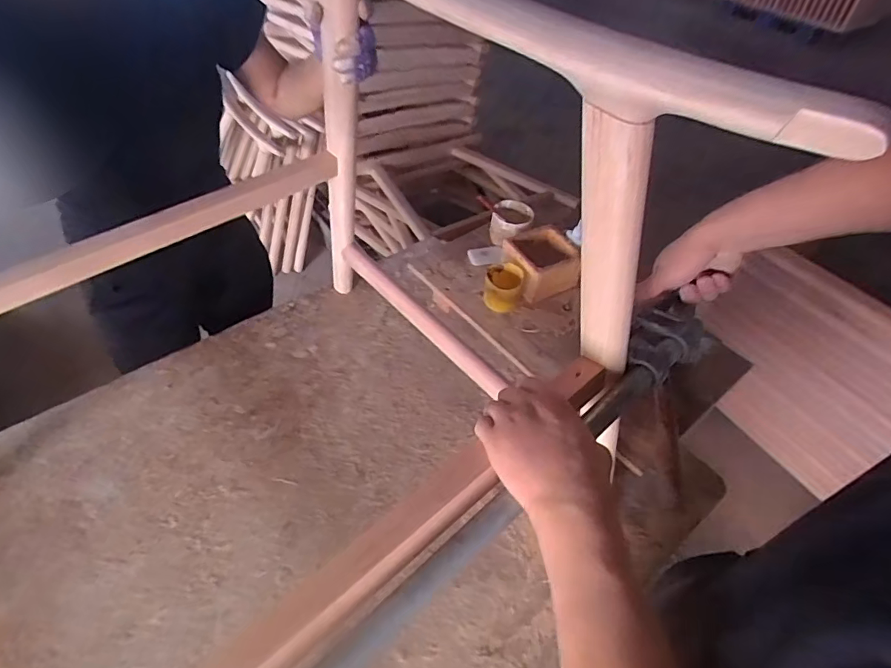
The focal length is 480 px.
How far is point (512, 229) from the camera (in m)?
1.004
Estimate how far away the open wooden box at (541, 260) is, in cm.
95.5
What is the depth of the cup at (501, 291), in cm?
92.9
